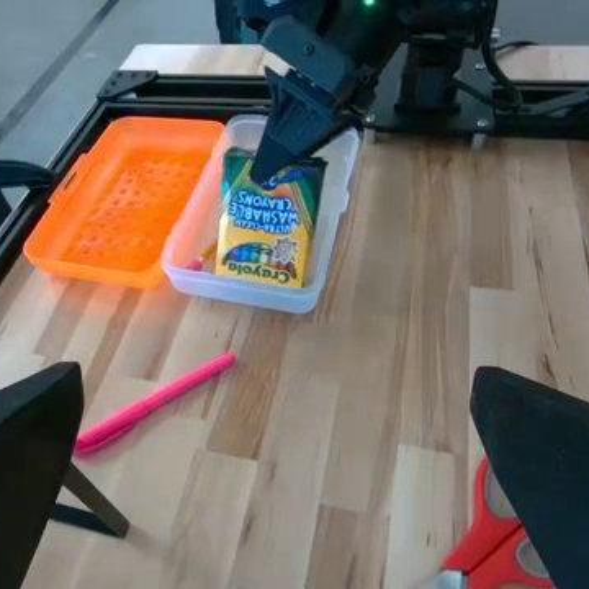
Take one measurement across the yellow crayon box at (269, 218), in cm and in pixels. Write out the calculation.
True span ≈ 7.4 cm
Edges: (223, 212), (314, 224)
Apparent span = √((314 − 223)² + (224 − 212)²) = 92 px
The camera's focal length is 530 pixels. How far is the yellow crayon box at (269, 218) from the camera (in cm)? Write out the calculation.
Depth = focal length × true span ÷ apparent span = 530 × 7.4 ÷ 92 = 42.6 cm
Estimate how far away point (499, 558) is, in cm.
29.1
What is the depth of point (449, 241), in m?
0.458
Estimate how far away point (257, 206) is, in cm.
42.0
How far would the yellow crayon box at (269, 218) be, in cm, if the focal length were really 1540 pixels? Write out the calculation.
Depth = focal length × true span ÷ apparent span = 1540 × 7.4 ÷ 92 = 123.9 cm
